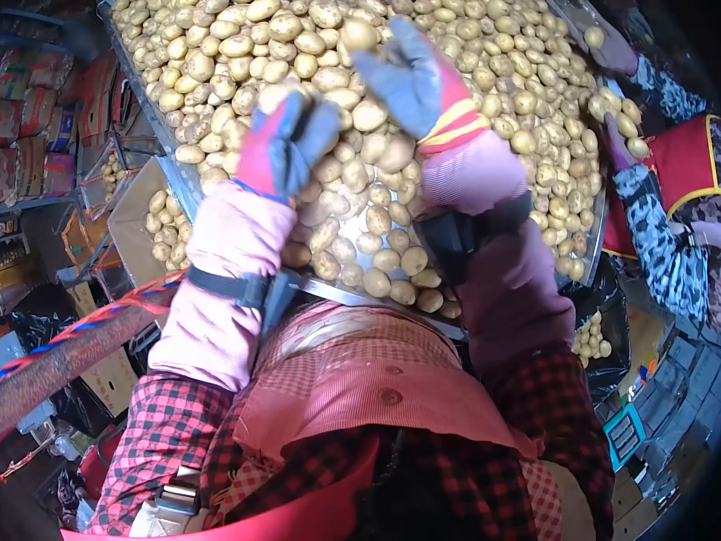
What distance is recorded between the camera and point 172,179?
438 millimetres

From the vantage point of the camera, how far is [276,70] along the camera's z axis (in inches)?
12.46

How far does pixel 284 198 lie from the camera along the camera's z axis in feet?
0.874

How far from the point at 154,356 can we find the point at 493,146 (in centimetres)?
37.9

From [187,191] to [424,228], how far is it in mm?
449

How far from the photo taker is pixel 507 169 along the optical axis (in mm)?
204

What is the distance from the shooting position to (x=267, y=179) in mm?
241

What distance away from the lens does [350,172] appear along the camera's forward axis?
0.393 m

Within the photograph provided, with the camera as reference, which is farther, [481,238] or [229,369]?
[229,369]

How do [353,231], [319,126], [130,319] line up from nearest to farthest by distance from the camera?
[130,319] → [319,126] → [353,231]

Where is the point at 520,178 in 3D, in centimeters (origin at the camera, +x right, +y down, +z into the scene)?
(14.5, -8.1, 20.9)

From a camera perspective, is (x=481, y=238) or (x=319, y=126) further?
(x=319, y=126)

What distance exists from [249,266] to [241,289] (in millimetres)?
27

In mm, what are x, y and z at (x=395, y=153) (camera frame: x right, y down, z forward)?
(55, -173, 386)

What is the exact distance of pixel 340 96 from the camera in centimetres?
35.0

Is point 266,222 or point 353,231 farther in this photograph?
point 353,231

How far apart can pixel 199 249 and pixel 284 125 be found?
0.473 ft

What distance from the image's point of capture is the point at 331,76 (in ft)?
1.145

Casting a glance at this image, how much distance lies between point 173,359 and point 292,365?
130 millimetres

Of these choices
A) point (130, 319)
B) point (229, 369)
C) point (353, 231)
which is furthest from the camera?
point (353, 231)

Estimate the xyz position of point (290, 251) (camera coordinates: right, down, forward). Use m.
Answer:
(-0.122, -0.034, 0.472)

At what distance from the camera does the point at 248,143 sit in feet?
0.798

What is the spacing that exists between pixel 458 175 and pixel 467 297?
0.114 metres
